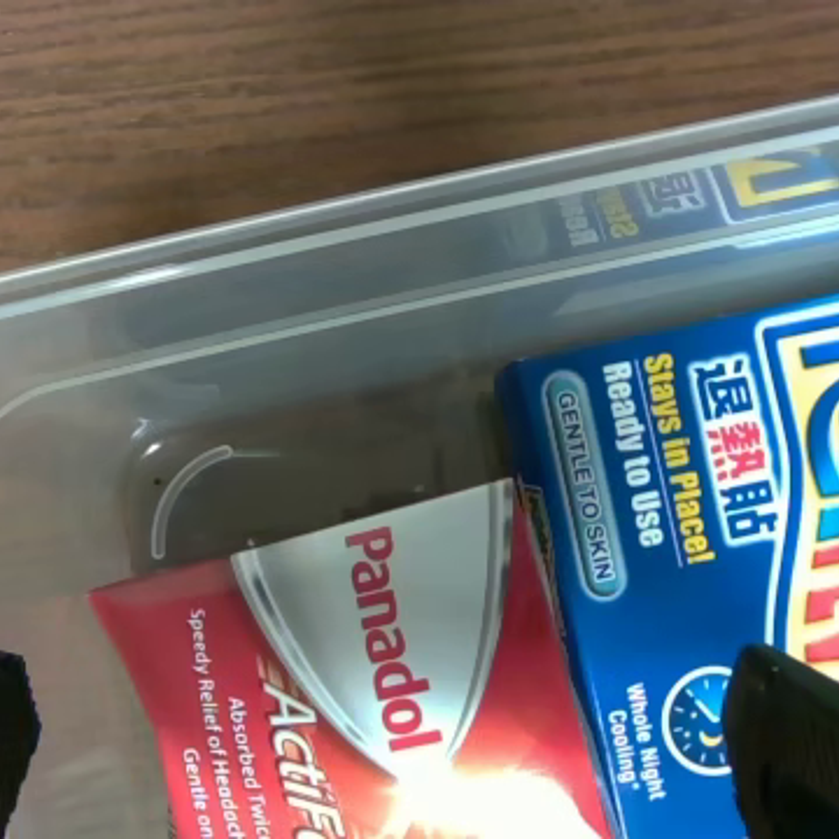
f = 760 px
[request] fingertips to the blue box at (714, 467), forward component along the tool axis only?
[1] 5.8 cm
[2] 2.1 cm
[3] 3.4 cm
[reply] 1
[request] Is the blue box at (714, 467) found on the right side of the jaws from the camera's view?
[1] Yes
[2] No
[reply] 1
